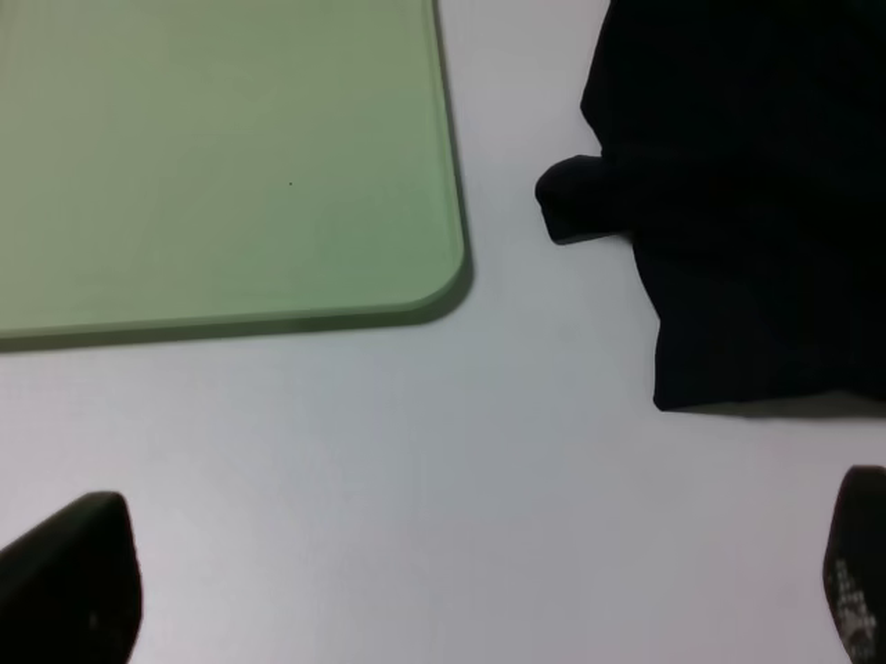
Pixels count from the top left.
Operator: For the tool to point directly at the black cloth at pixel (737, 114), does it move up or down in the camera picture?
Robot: up
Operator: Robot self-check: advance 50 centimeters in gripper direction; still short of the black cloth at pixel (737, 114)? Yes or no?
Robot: no
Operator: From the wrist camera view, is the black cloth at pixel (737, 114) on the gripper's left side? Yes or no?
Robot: no
